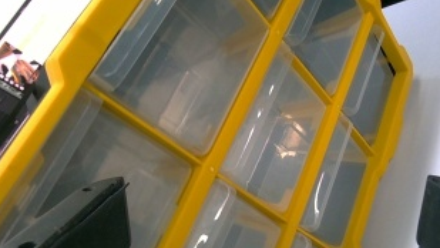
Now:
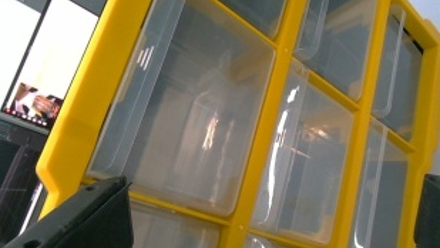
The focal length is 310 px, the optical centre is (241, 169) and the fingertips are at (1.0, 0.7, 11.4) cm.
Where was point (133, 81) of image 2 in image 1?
[146, 13]
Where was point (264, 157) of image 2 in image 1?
[242, 115]
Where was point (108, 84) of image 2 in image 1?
[124, 9]
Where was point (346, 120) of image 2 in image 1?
[319, 111]
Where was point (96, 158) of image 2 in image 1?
[100, 66]
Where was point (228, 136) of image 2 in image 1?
[215, 97]
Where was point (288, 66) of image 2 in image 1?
[277, 46]
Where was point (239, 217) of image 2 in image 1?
[212, 159]
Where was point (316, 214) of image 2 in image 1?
[279, 183]
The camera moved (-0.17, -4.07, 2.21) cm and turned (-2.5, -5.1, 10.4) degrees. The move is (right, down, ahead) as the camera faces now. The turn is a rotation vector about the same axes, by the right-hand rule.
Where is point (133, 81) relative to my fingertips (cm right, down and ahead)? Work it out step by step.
Same point in image 1: (146, 13)
Lens distortion: small
Corrected for the turn = (146, 13) rotated by (2.5, 5.1, -10.4) degrees = (146, 18)
Disparity in y = 18 − 81 = -63 px
Pixels from centre = 18 − 169 = -151 px
Depth = (focal length × move down − pixels from centre × move ahead) ÷ disparity = (310 × (-4.07) − (-151) × 2.21) ÷ (-63) = (-1261.7 − (-333.71)) ÷ (-63) = -927.99 ÷ (-63) = 14.7 cm
Right of the camera = (x − centre x) × depth ÷ focal length = (133 − 241) × 14.7 ÷ 310 = -5.1 cm
Down from the camera = (y − centre y) × depth ÷ focal length = (81 − 169) × 14.7 ÷ 310 = -4.2 cm
Offset = (right, down, depth) − fingertips = (-5.1, -4.2, 14.7) − (1.0, 0.7, 11.4) = (-6.1, -4.9, 3.3) cm
Would the fingertips close on that exact spot? no
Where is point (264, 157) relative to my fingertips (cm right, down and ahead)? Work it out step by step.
Same point in image 1: (242, 115)
Lens distortion: small
Corrected for the turn = (242, 115) rotated by (2.5, 5.1, -10.4) degrees = (259, 99)
Disparity in y = 99 − 157 = -58 px
Pixels from centre = 99 − 169 = -70 px
Depth = (focal length × move down − pixels from centre × move ahead) ÷ disparity = (310 × (-4.07) − (-70) × 2.21) ÷ (-58) = (-1261.7 − (-154.7)) ÷ (-58) = -1107 ÷ (-58) = 19.1 cm
Right of the camera = (x − centre x) × depth ÷ focal length = (264 − 241) × 19.1 ÷ 310 = 1.4 cm
Down from the camera = (y − centre y) × depth ÷ focal length = (157 − 169) × 19.1 ÷ 310 = -0.7 cm
Offset = (right, down, depth) − fingertips = (1.4, -0.7, 19.1) − (1.0, 0.7, 11.4) = (0.4, -1.4, 7.7) cm
Would the fingertips close on that exact spot? no
